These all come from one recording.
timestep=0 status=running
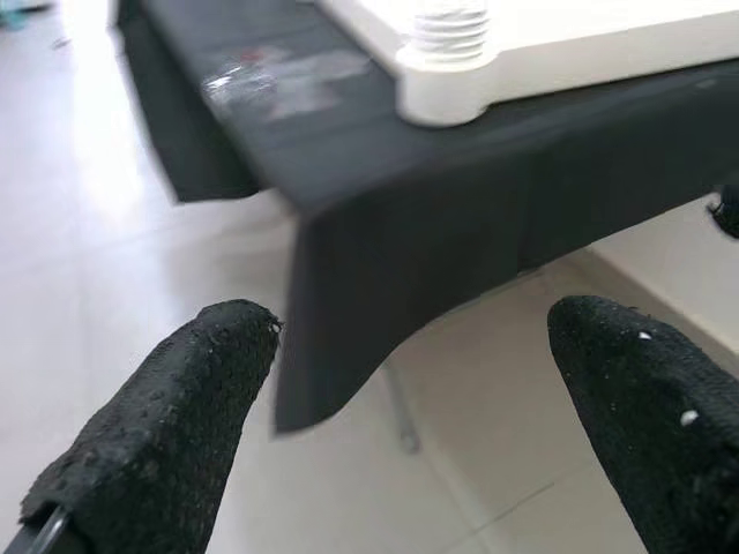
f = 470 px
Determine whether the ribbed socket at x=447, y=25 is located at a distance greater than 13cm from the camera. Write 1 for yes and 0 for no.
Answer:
1
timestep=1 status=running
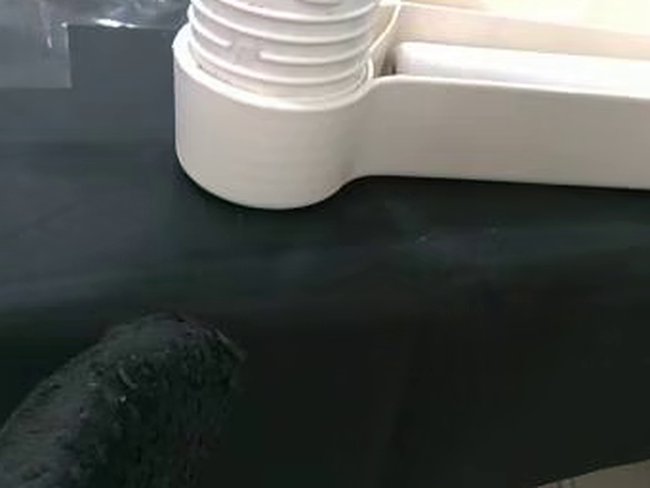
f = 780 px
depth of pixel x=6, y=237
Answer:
22.3cm
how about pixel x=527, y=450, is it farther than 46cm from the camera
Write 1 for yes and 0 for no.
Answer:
0
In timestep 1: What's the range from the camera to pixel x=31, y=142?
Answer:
25.6cm
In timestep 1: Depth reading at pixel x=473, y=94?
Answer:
24.6cm
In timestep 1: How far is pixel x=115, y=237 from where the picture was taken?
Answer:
22.9cm
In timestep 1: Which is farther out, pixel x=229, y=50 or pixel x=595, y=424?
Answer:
pixel x=595, y=424
